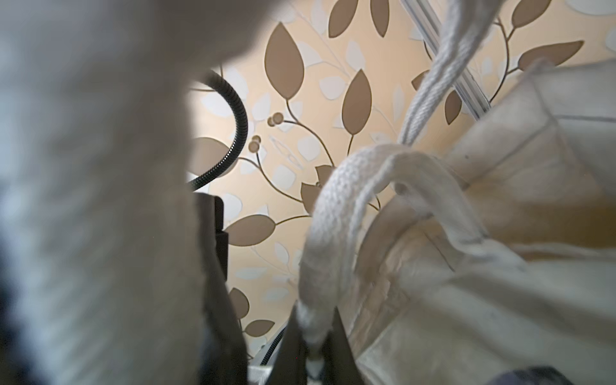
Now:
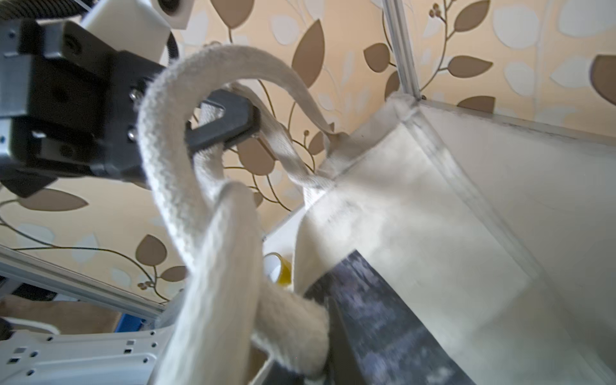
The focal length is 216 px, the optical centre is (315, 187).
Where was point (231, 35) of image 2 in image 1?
[288, 104]
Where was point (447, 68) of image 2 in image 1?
[517, 68]
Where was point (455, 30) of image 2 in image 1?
[515, 27]
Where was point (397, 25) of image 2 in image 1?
hidden
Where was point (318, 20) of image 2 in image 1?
[360, 70]
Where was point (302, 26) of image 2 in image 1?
[346, 79]
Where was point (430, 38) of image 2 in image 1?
[485, 46]
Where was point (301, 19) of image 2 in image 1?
[344, 74]
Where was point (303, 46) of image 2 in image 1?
[351, 95]
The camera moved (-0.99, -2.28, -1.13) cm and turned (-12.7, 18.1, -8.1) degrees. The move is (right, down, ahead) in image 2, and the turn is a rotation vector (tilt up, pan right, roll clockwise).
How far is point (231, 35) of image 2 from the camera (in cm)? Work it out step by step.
Match in image 1: (288, 104)
Lens distortion: small, but non-square pixels can throw off triangulation
Depth: about 45.2 cm
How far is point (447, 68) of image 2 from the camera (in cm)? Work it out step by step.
Match in image 1: (517, 68)
Lens distortion: small, but non-square pixels can throw off triangulation
Depth: about 56.3 cm
